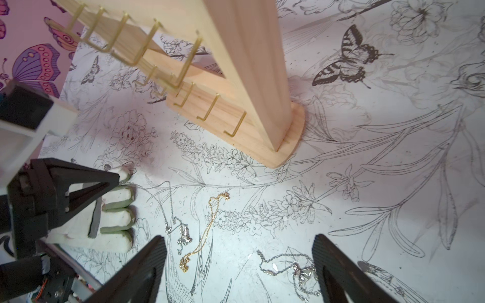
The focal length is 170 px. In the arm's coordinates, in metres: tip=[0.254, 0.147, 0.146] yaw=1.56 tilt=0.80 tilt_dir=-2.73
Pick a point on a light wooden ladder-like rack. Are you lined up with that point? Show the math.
Light wooden ladder-like rack: at (223, 24)
Where the gripper would land if lowered vertically: (281, 218)
Gap right in the image ≈ 0.015 m (measured in the arm's xy plane; from this camera angle, the point appears left of the landing spot)
Gap up in the image ≈ 0.082 m
Image right, in the arm's axes = (cos(yaw), sin(yaw)) = (cos(1.56), sin(1.56)) = (0.011, 1.000)
Image up, in the arm's axes = (-sin(yaw), cos(yaw)) = (-1.000, 0.011)
Move = gap right × image right + gap up × image up = 0.015 × (0.011, 1.000) + 0.082 × (-1.000, 0.011) = (-0.082, 0.016) m
Goal = tip + move = (0.254, 0.147) + (-0.082, 0.016) = (0.172, 0.163) m
Length of the move = √((-0.082)² + 0.016²) = 0.084 m
Lined up (within 0.02 m)? 0.084 ≥ 0.02, so no
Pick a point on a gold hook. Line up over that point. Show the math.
Gold hook: at (201, 119)
Where the gripper would land if lowered vertically: (281, 218)
Gap right in the image ≈ -0.115 m
Gap up in the image ≈ 0.137 m
Image right, in the arm's axes = (cos(yaw), sin(yaw)) = (cos(1.56), sin(1.56)) = (0.011, 1.000)
Image up, in the arm's axes = (-sin(yaw), cos(yaw)) = (-1.000, 0.011)
Move = gap right × image right + gap up × image up = -0.115 × (0.011, 1.000) + 0.137 × (-1.000, 0.011) = (-0.138, -0.113) m
Goal = tip + move = (0.254, 0.147) + (-0.138, -0.113) = (0.116, 0.034) m
Length of the move = √((-0.138)² + (-0.113)²) = 0.178 m
Lined up to begin with (within 0.02 m)? 0.178 ≥ 0.02, so no
